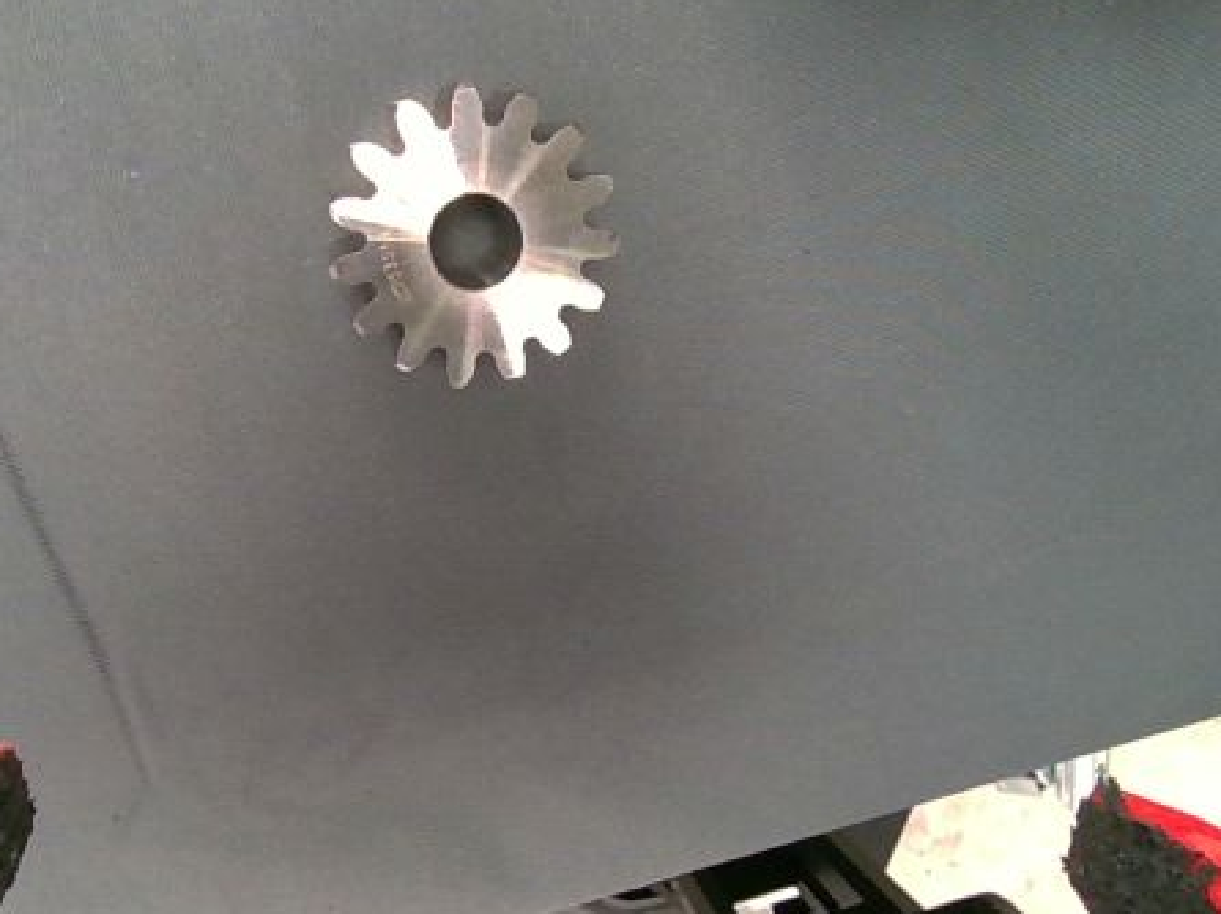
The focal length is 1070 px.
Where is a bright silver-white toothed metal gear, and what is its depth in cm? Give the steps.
Location: (472, 280)
Edges: (473, 88), (473, 373)
Size in pixels = 373 - 88 = 285 px
True size ≈ 4.9 cm
Distance from the camera = focal length * true size / size in pixels = 1070 * 4.9 / 285 = 18.4 cm
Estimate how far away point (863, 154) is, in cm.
22.3
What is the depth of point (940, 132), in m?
0.223
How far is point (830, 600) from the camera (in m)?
0.262
